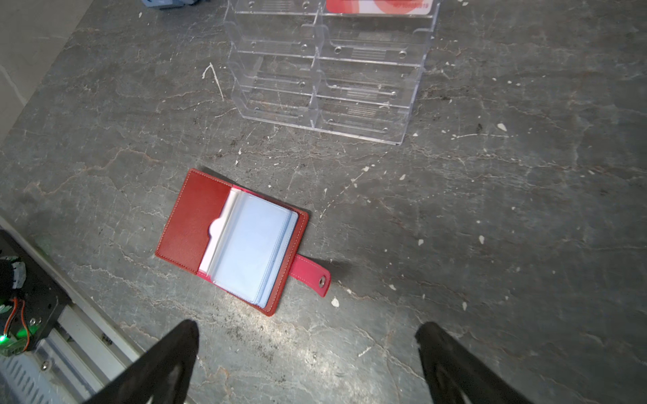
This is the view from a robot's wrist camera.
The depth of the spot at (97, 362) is 0.266m.
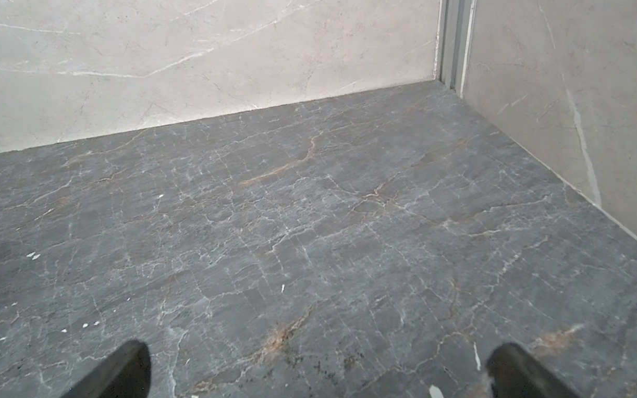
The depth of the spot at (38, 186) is 0.395m.
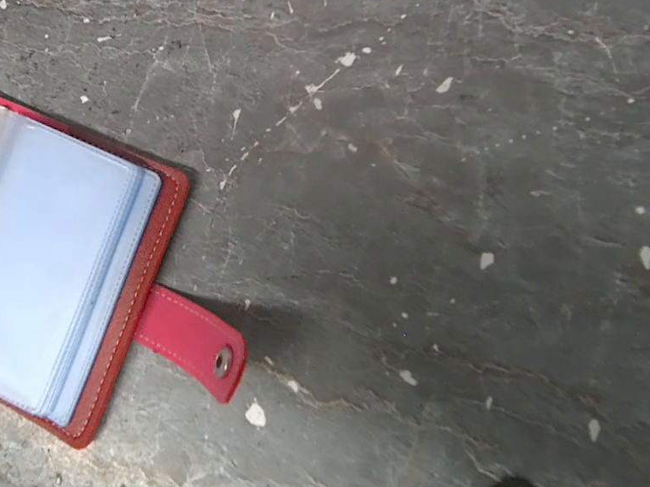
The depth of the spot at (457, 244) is 0.223m.
